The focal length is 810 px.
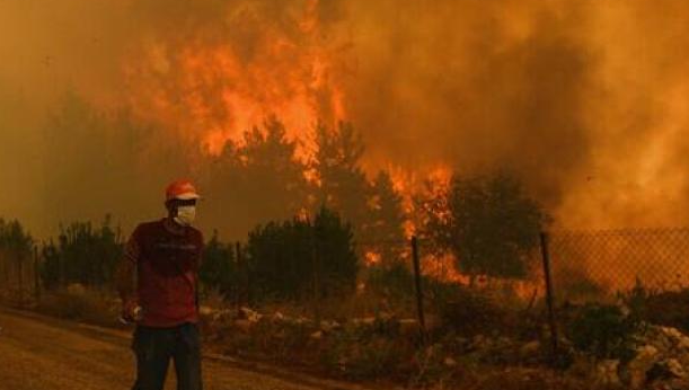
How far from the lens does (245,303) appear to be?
21.1m

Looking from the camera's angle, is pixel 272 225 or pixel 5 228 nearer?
pixel 272 225

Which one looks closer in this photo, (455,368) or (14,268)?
(455,368)

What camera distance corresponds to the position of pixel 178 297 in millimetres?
5723

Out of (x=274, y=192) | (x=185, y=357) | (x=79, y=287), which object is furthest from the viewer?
(x=274, y=192)

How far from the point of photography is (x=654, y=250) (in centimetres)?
4994

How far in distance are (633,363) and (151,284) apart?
566 centimetres

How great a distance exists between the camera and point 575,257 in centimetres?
4348

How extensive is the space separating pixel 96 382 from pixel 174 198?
5063 millimetres

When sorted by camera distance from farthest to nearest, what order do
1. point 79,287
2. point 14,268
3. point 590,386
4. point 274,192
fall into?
point 274,192, point 14,268, point 79,287, point 590,386

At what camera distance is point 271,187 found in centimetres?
7633

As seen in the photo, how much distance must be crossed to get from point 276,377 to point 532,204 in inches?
1473

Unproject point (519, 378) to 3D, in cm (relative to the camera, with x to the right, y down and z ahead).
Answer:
(196, 207, 955)

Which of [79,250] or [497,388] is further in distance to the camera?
[79,250]

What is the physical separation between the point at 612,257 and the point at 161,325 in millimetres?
46979

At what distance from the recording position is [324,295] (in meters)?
20.4

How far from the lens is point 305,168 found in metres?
69.1

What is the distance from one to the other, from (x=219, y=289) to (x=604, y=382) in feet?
49.5

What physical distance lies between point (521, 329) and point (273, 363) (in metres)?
3.63

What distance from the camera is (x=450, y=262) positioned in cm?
4634

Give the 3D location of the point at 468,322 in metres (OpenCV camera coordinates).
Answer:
(1.76, 1.84, 12.02)

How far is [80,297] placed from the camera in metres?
20.9

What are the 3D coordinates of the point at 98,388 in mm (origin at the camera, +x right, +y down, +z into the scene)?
(-2902, 2290, 9430)
